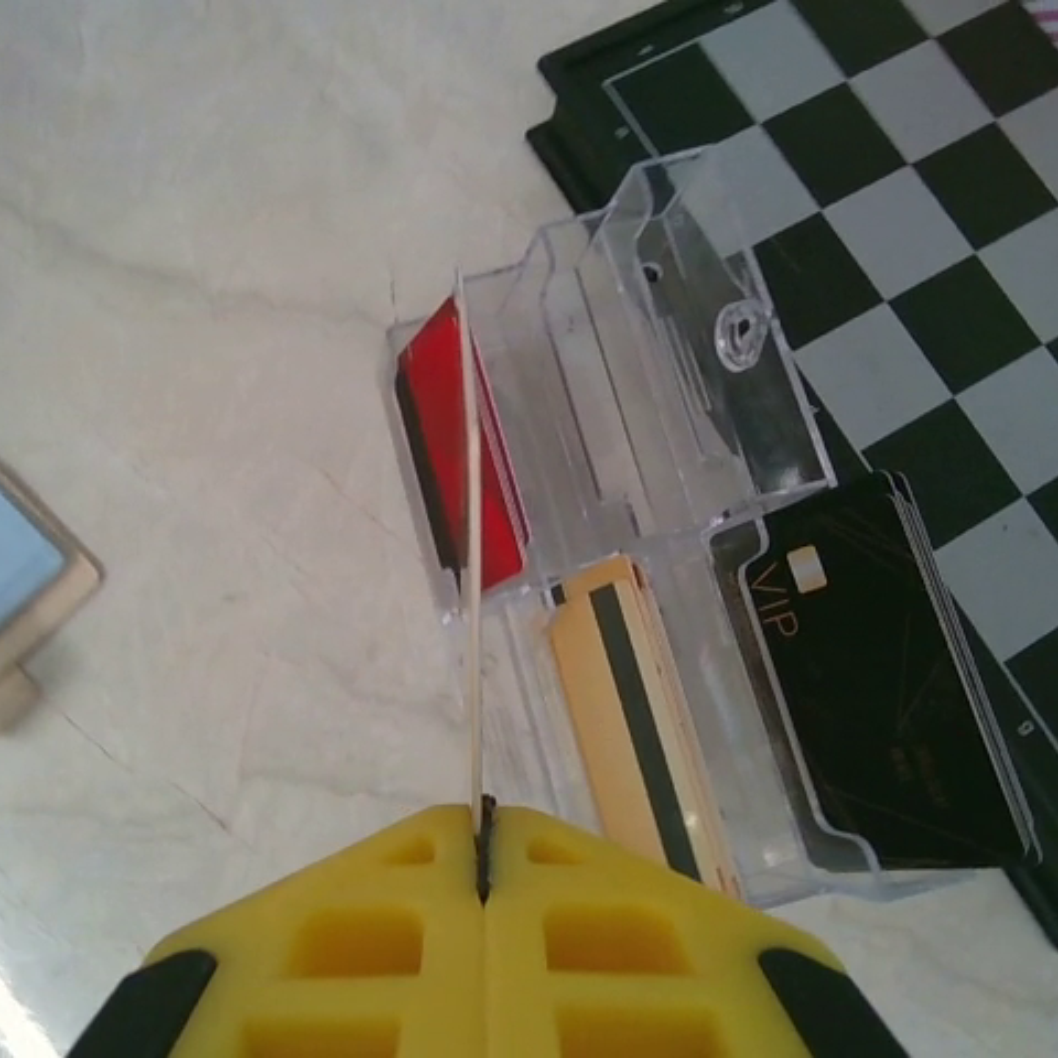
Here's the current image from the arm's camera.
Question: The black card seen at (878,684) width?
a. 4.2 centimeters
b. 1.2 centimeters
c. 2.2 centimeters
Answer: a

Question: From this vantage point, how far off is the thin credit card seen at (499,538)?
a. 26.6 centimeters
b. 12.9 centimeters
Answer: a

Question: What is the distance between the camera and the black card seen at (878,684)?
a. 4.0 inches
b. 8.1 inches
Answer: b

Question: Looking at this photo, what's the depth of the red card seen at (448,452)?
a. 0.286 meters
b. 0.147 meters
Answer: a

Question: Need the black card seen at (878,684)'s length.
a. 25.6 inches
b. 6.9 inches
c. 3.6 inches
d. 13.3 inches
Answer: c

